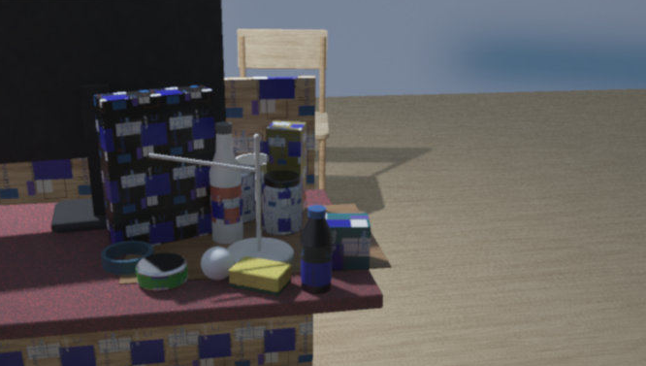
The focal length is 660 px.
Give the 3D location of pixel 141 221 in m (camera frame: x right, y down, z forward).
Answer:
(-0.342, 0.073, 1.239)

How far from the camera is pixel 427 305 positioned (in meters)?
2.383

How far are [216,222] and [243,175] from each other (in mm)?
123

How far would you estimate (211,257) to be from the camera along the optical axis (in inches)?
43.76

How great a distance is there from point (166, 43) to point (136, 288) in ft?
1.687

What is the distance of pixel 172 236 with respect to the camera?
1281 mm

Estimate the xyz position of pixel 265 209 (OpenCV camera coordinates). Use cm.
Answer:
(-11.5, 5.2, 131.1)

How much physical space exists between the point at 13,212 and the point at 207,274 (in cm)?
57.3

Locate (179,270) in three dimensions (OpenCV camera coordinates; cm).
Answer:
(-23.9, 14.6, 110.2)

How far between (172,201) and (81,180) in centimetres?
51.9

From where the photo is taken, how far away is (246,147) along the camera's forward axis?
1.719 meters

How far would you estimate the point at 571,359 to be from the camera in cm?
207.2

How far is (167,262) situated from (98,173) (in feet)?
1.122

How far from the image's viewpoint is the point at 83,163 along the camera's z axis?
1.654 metres

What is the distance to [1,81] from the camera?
4.173 ft

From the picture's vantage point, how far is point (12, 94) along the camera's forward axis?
1285 millimetres

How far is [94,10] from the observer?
128.1 centimetres
